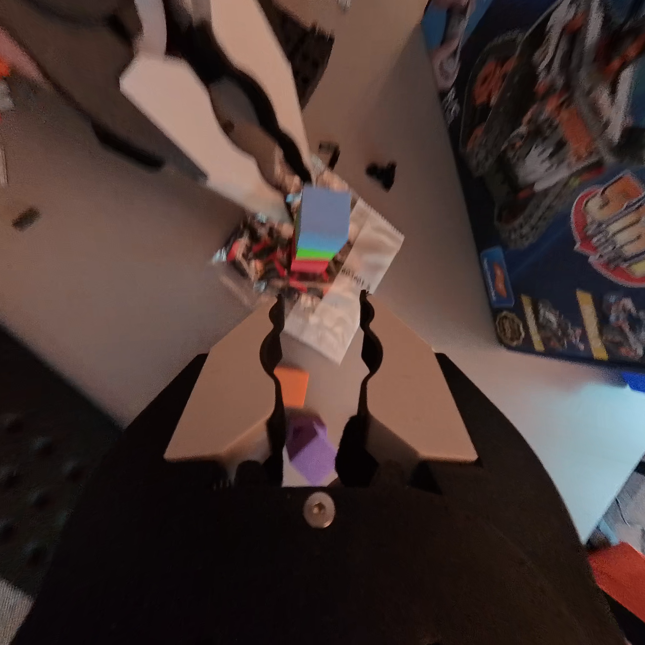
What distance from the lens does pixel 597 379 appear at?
11.62 inches

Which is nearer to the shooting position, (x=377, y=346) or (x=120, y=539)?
(x=120, y=539)

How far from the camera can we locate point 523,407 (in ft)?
0.89

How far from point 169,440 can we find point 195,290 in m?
0.16

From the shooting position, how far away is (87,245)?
0.606ft

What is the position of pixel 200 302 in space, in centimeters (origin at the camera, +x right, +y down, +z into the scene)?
(-9.1, -1.5, 20.2)

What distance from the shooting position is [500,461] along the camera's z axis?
0.06 meters

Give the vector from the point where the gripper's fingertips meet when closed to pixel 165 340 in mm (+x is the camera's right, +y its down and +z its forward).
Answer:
(-114, 28, 44)

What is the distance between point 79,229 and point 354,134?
221 millimetres

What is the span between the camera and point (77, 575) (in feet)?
0.15

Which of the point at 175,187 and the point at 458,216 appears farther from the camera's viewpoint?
the point at 458,216

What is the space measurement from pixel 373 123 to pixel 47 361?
307mm

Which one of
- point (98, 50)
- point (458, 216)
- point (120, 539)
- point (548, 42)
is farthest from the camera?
point (458, 216)

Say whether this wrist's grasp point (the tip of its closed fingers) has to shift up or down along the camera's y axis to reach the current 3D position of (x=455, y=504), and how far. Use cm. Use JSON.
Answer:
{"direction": "down", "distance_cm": 4.9}

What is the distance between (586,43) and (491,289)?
16.0 cm

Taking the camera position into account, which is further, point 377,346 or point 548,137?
point 548,137

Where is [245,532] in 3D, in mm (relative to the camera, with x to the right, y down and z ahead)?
(-13, 36, 46)

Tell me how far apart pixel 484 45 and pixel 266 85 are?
0.591ft

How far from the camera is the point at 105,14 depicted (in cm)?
8.4

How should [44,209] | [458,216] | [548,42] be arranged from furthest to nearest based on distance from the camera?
1. [458,216]
2. [44,209]
3. [548,42]

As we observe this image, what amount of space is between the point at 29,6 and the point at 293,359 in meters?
0.19

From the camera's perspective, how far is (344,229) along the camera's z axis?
141 millimetres

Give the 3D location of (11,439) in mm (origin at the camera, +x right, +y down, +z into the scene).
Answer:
(-182, 69, 158)

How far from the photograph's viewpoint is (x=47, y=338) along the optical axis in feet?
0.59

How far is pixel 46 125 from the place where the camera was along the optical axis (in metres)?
0.18

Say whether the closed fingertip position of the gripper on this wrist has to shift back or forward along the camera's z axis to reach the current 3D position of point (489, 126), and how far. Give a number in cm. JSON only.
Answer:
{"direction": "forward", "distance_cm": 5.5}

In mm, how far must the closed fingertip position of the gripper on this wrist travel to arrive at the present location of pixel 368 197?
130
